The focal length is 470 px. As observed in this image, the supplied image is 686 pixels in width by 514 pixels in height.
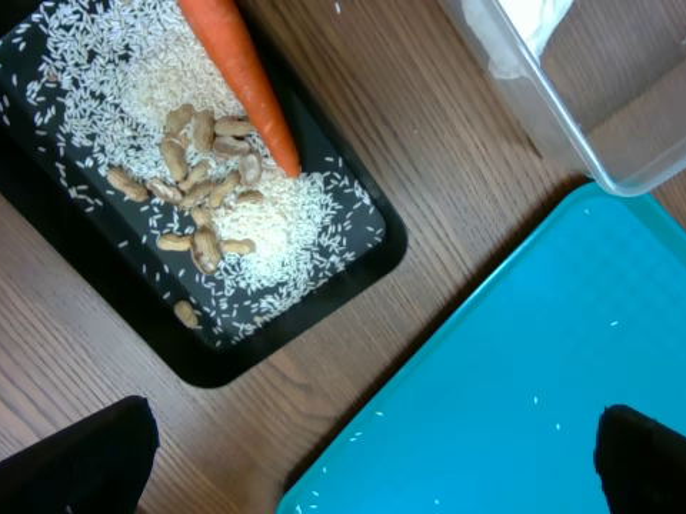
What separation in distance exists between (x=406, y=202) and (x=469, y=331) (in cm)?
11.7

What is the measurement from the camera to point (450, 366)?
374 mm

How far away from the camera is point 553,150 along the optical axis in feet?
1.039

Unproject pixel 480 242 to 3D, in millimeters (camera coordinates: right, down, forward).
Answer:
(106, -11, 349)

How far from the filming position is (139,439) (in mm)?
93

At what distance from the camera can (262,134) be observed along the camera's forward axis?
1.007 feet

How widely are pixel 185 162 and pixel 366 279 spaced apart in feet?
0.490

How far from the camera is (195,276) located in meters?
0.348

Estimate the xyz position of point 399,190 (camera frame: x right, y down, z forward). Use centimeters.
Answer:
(4.2, -4.8, 33.7)

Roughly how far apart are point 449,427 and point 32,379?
1.093 ft

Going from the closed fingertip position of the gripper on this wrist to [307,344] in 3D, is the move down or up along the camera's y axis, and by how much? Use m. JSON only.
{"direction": "down", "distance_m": 0.035}

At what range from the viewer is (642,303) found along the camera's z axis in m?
0.362

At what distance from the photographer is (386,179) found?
33.4 centimetres

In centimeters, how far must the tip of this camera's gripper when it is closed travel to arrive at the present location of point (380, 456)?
33.3

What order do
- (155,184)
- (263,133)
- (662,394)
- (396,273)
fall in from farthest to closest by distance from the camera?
(662,394), (396,273), (155,184), (263,133)

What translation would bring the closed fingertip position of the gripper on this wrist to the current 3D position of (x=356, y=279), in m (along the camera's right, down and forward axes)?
(0.004, -0.018, 0.250)

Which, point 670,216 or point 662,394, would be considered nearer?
point 670,216

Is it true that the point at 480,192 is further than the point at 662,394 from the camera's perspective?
No

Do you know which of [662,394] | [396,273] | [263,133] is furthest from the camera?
[662,394]

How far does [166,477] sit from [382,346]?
8.43 inches

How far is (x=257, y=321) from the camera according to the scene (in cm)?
36.0

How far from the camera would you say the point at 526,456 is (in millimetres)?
401

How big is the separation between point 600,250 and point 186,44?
1.090 feet

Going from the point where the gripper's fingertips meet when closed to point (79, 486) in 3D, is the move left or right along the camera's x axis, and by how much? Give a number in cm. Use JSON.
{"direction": "left", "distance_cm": 4.8}

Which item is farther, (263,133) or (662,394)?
(662,394)

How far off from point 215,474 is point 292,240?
8.54 inches

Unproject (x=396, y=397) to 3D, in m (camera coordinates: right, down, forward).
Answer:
(0.045, 0.116, 0.381)
